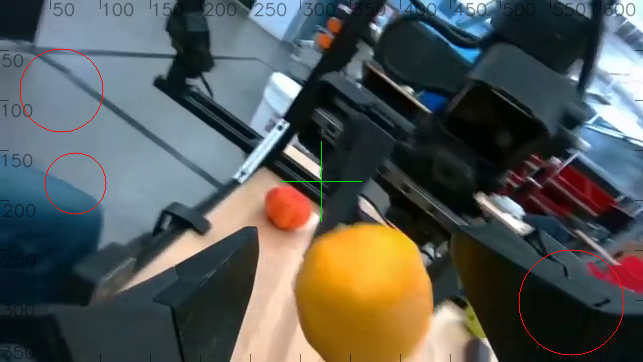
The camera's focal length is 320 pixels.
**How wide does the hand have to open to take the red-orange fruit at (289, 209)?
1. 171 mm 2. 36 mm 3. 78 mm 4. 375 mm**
3

